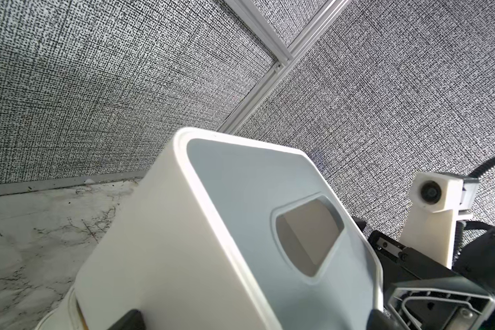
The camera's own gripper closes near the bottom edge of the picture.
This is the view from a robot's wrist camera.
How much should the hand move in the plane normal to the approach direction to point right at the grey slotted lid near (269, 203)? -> 0.9 cm right; 3.2 cm up
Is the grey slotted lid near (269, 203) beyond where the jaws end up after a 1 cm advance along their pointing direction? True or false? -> true
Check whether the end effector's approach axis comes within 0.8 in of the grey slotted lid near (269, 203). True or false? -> false
